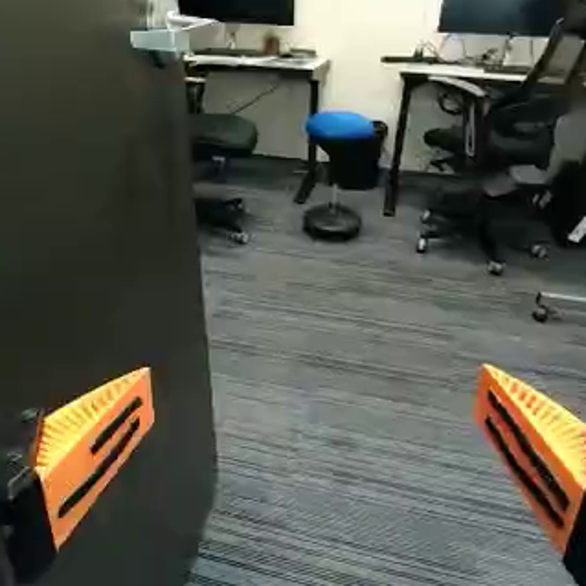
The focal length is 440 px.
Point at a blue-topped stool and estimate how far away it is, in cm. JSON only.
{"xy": [349, 136], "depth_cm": 194.6}
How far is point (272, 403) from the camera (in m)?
1.323
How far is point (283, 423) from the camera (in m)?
1.260
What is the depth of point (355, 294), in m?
1.843
